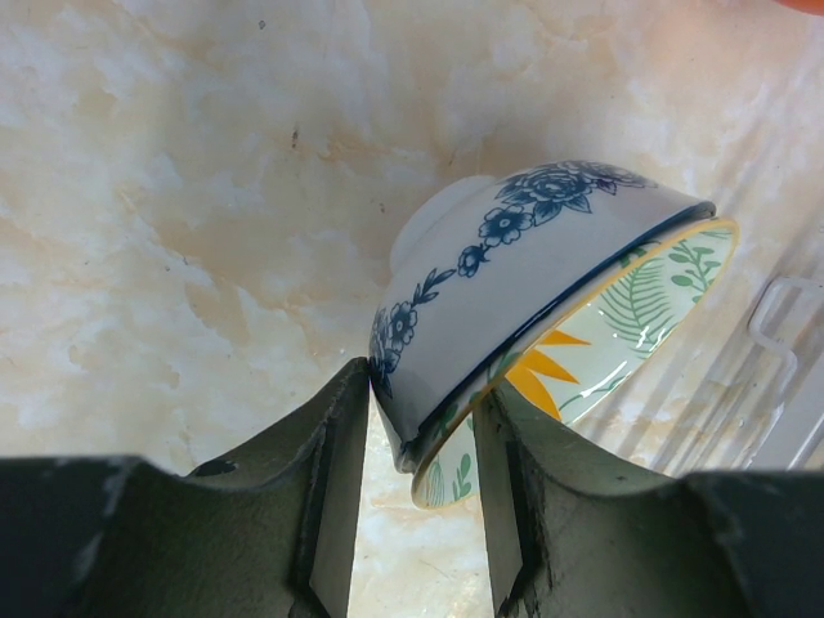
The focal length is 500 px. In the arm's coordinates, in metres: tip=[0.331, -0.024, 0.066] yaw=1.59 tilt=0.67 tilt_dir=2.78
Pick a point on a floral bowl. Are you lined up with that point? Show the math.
Floral bowl: at (493, 251)
Where the gripper would land if lowered vertically: (385, 325)
Offset right in the picture ≈ 0.009 m
Offset up in the picture ≈ 0.041 m
Picture right, in the arm's axes = (cos(yaw), sin(yaw)) = (cos(1.59), sin(1.59)) = (-0.019, 1.000)
Picture up, in the arm's axes = (-sin(yaw), cos(yaw)) = (-1.000, -0.019)
Move = offset right · picture right + offset up · picture up = 0.009 · (-0.019, 1.000) + 0.041 · (-1.000, -0.019) = (-0.041, 0.008) m
New position = tip + move = (0.331, -0.024) + (-0.041, 0.008) = (0.290, -0.016) m
Length of the move = √((-0.041)² + 0.008²) = 0.042 m
Lined up (within 0.02 m)? 0.042 ≥ 0.02, so no
